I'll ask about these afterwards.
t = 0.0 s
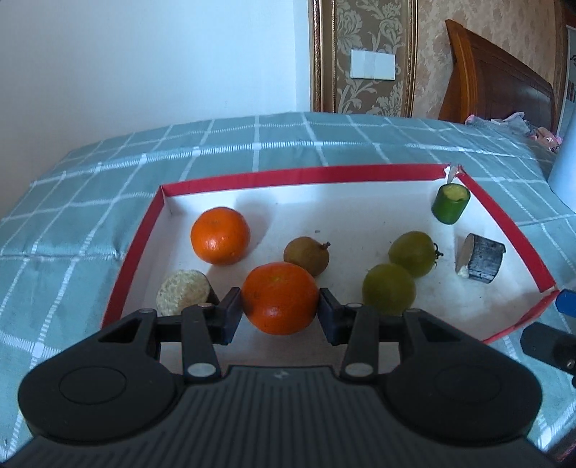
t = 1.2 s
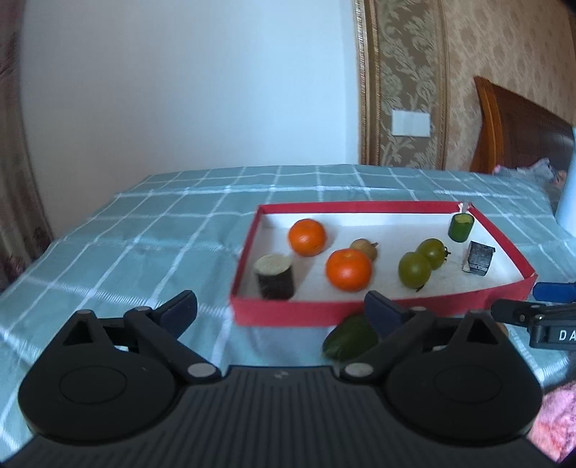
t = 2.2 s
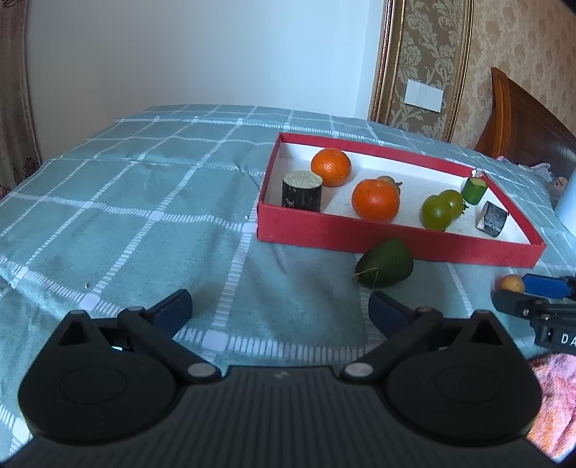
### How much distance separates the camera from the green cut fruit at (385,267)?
about 16.6 centimeters

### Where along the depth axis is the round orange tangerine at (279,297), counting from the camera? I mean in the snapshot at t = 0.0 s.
about 12.7 centimeters

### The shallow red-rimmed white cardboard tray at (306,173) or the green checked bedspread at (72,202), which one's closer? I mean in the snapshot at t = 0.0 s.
the shallow red-rimmed white cardboard tray

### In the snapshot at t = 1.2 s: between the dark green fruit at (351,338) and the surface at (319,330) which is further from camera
the surface at (319,330)

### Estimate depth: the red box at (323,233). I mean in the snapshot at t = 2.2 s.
about 19.4 centimeters

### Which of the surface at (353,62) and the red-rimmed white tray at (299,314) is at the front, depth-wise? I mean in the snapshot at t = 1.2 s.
the red-rimmed white tray at (299,314)

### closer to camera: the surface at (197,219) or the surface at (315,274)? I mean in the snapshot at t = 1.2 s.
the surface at (315,274)

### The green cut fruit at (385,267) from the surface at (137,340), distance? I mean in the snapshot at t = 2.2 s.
about 14.8 centimeters

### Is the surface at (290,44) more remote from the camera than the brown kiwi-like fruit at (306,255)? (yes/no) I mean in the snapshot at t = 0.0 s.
yes

